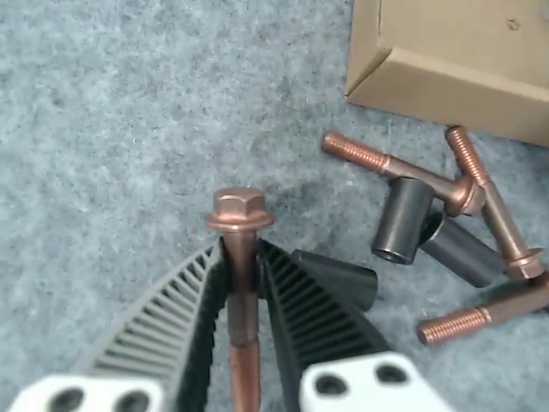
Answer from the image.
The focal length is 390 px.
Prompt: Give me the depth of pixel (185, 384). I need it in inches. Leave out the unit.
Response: 3.1

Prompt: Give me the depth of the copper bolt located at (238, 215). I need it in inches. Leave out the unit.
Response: 4.7

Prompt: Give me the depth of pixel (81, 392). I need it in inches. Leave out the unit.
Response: 2.8

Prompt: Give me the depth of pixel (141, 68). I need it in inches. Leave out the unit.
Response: 5.8

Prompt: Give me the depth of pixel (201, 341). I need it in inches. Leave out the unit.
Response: 3.7

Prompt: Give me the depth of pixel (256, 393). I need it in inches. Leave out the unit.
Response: 5.2

